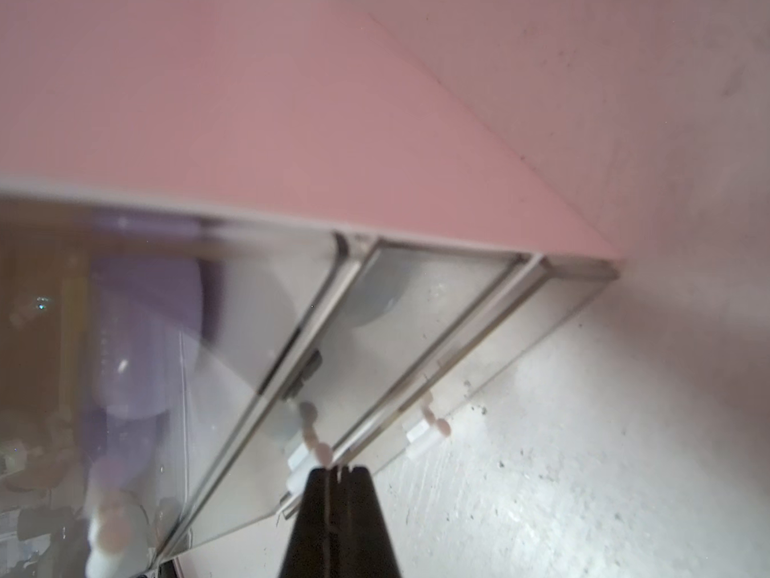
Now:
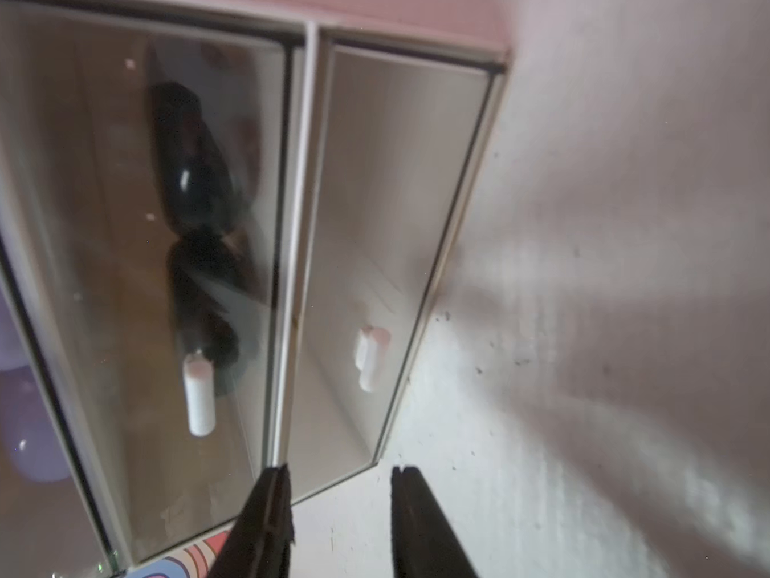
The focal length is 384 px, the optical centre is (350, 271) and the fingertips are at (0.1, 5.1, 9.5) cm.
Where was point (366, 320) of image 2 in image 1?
[429, 408]
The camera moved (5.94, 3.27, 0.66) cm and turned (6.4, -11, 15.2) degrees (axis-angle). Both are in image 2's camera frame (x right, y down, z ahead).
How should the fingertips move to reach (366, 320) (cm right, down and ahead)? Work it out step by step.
Same point in image 1: (429, 408)
Lens distortion: small
Without the rotation = (429, 408) rotated by (-6.4, 11, -15.2) degrees = (560, 431)
Shift in x = 560 - 366 = 194 px
Pixels from centre = 560 - 350 = 210 px
Depth = (focal length × move right - pixels from centre × move ahead) / shift = (384 × 5.94 - 210 × 0.66) / 194 = (2280.96 - 138.6) / 194 = 2142.36 / 194 = 11.0 cm
Right of the camera = (x - centre x) × depth / focal length = (366 - 350) × 11.0 / 384 = 0.5 cm
Down from the camera = (y - centre y) × depth / focal length = (320 - 271) × 11.0 / 384 = 1.4 cm
From the fingertips = (right, down, depth) - fingertips = (0.5, 1.4, 11.0) - (0.1, 5.1, 9.5) = (0.4, -3.7, 1.5) cm
Would the fingertips close on that exact spot? no
